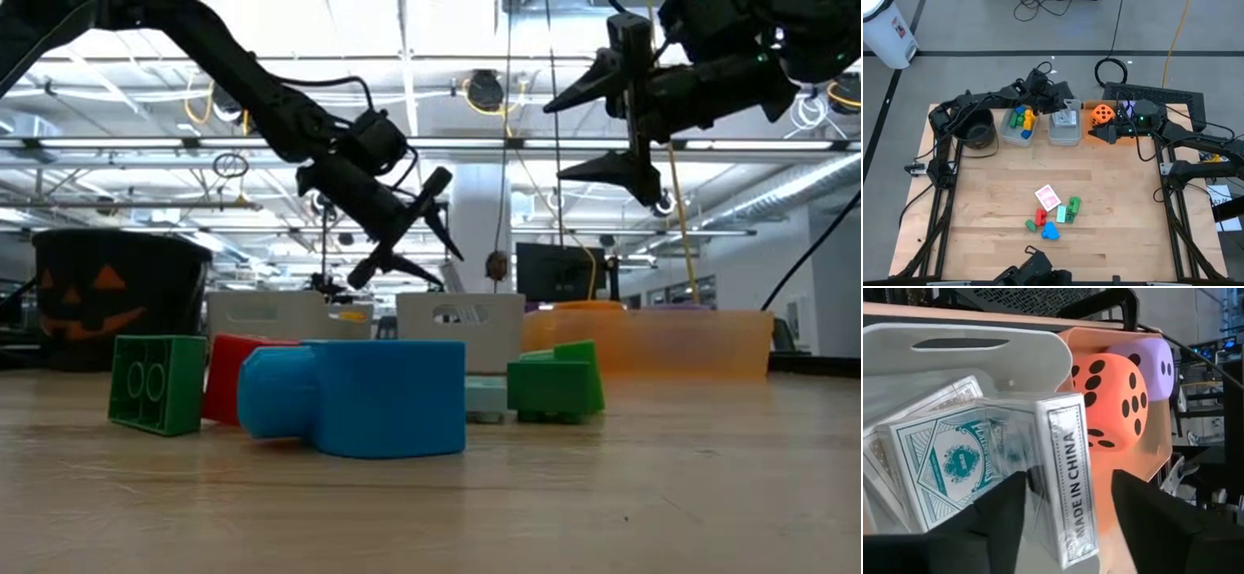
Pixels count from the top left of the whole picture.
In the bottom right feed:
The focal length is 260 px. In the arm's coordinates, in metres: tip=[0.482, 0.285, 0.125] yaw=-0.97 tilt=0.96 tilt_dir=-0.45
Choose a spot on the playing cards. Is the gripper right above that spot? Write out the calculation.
Playing cards: pixel (959, 467)
Spot straight below the gripper: (1067, 478)
Offset right in the image: about -0.003 m
Offset up in the image: about 0.003 m
Image right, in the arm's axes = (cos(yaw), sin(yaw)) = (cos(-0.97), sin(-0.97)) = (0.565, -0.825)
Image up, in the arm's axes = (-sin(yaw), cos(yaw)) = (0.825, 0.565)
Move = offset right * image right + offset up * image up = -0.003 * (0.565, -0.825) + 0.003 * (0.825, 0.565) = (0.001, 0.004) m
New position = tip + move = (0.482, 0.285) + (0.001, 0.004) = (0.483, 0.289) m
Distance to move = sqrt(0.001^2 + 0.004^2) = 0.004 m
Lined up (within 0.02 m)? 0.004 < 0.02, so yes
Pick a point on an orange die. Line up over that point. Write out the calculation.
Orange die: pixel (1110, 399)
Spot straight below the gripper: (1067, 478)
Offset right in the image: about 0.121 m
Offset up in the image: about 0.058 m
Image right, in the arm's axes = (cos(yaw), sin(yaw)) = (cos(-0.97), sin(-0.97)) = (0.565, -0.825)
Image up, in the arm's axes = (-sin(yaw), cos(yaw)) = (0.825, 0.565)
Move = offset right * image right + offset up * image up = 0.121 * (0.565, -0.825) + 0.058 * (0.825, 0.565) = (0.116, -0.067) m
New position = tip + move = (0.482, 0.285) + (0.116, -0.067) = (0.598, 0.218) m
Distance to move = sqrt(0.116^2 + (-0.067)^2) = 0.134 m
Lined up already (within 0.02 m)? 0.134 >= 0.02, so no
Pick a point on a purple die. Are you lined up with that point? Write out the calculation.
Purple die: pixel (1153, 367)
Spot straight below the gripper: (1067, 478)
Offset right in the image: about 0.229 m
Offset up in the image: about 0.112 m
Image right, in the arm's axes = (cos(yaw), sin(yaw)) = (cos(-0.97), sin(-0.97)) = (0.565, -0.825)
Image up, in the arm's axes = (-sin(yaw), cos(yaw)) = (0.825, 0.565)
Move = offset right * image right + offset up * image up = 0.229 * (0.565, -0.825) + 0.112 * (0.825, 0.565) = (0.222, -0.126) m
New position = tip + move = (0.482, 0.285) + (0.222, -0.126) = (0.704, 0.159) m
Distance to move = sqrt(0.222^2 + (-0.126)^2) = 0.255 m
Lined up (within 0.02 m)? 0.255 >= 0.02, so no
